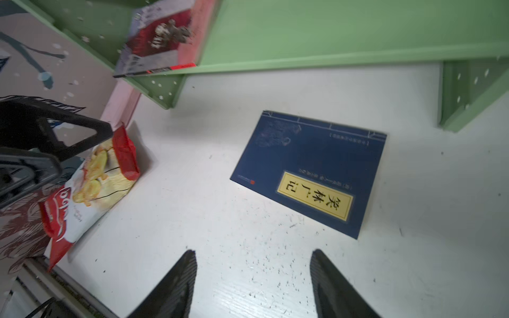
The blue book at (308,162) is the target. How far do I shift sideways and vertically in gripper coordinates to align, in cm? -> right by 7.8 cm and down by 3.4 cm
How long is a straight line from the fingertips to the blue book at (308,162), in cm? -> 18.6 cm
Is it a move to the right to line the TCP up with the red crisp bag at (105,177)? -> no
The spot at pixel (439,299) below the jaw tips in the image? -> yes
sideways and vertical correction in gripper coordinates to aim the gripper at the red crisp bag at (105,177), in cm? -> left by 30.8 cm and down by 11.1 cm
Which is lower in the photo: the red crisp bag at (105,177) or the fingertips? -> the fingertips
